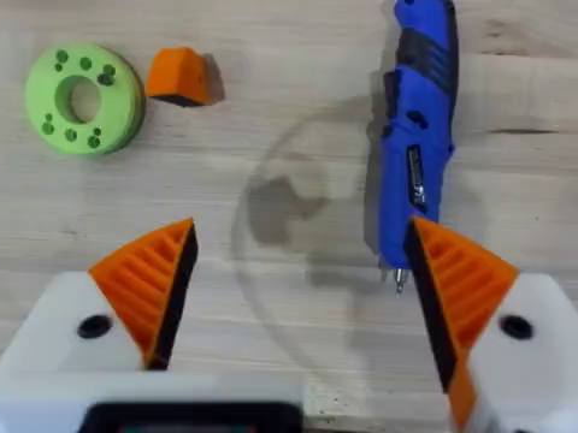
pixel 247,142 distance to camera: 37 cm
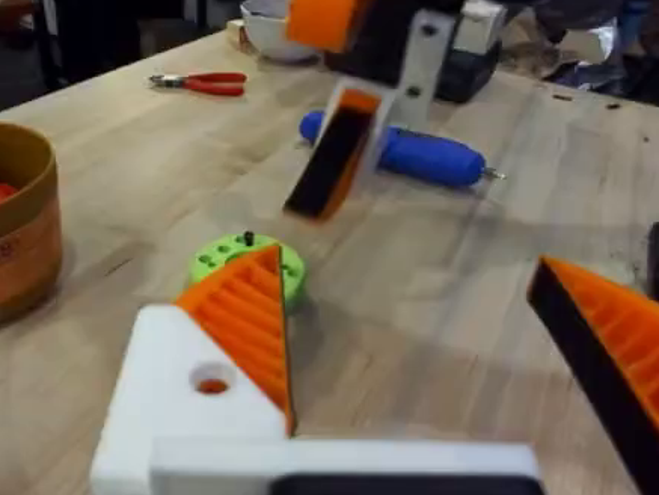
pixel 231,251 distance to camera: 43 cm
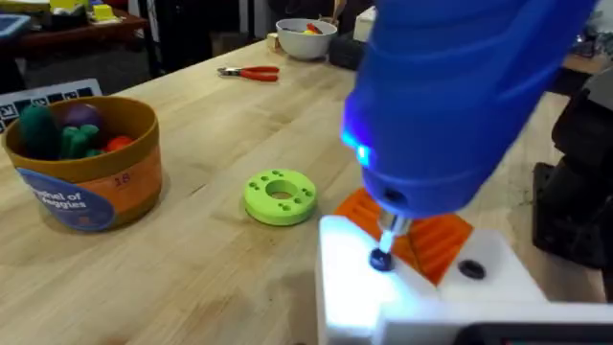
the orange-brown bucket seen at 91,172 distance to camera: 32 cm
